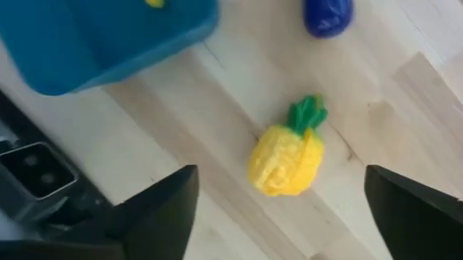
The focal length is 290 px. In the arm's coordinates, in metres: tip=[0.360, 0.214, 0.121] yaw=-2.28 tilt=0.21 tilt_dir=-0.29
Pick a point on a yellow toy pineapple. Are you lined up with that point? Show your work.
Yellow toy pineapple: at (288, 150)
Where the gripper would land: (290, 132)
Gap right in the image ~ -0.002 m
Gap up in the image ~ -0.012 m
Image right, in the arm's axes = (cos(yaw), sin(yaw)) = (cos(-2.28), sin(-2.28)) = (-0.651, -0.759)
Image up, in the arm's axes = (-sin(yaw), cos(yaw)) = (0.759, -0.651)
Move = gap right * image right + gap up * image up = -0.002 * (-0.651, -0.759) + (-0.012) * (0.759, -0.651) = (-0.008, 0.009) m
New position = tip + move = (0.360, 0.214) + (-0.008, 0.009) = (0.352, 0.223) m
Length of the move = sqrt((-0.008)**2 + 0.009**2) = 0.012 m
Lined up (within 0.02 m)? 0.012 < 0.02, so yes
